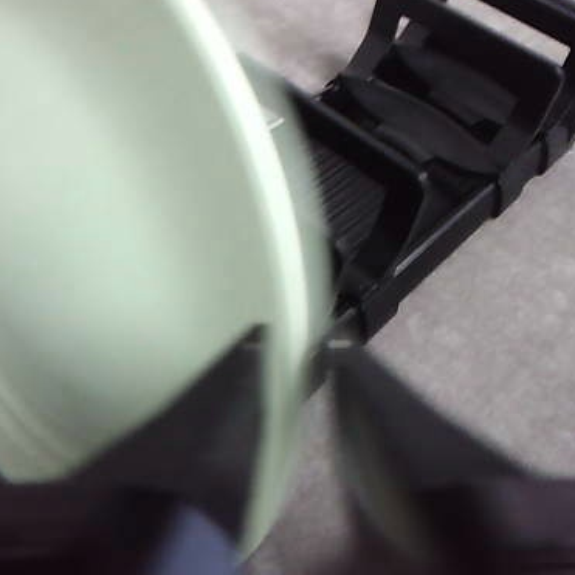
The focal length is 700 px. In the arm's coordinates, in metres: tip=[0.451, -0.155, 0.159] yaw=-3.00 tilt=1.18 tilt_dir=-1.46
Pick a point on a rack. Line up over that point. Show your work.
Rack: at (471, 95)
Where the gripper would land: (296, 346)
Error right in the picture ~ 0.101 m
Error up in the picture ~ 0.235 m
Picture right, in the arm's axes = (cos(yaw), sin(yaw)) = (cos(-3.00), sin(-3.00)) = (-0.990, -0.141)
Picture up, in the arm's axes = (-sin(yaw), cos(yaw)) = (0.141, -0.990)
Move = error right * picture right + error up * picture up = 0.101 * (-0.990, -0.141) + 0.235 * (0.141, -0.990) = (-0.067, -0.247) m
Target = tip + move = (0.451, -0.155) + (-0.067, -0.247) = (0.384, -0.402) m
Length of the move = sqrt((-0.067)**2 + (-0.247)**2) = 0.256 m
Lined up before moving (within 0.02 m)? 0.256 >= 0.02, so no
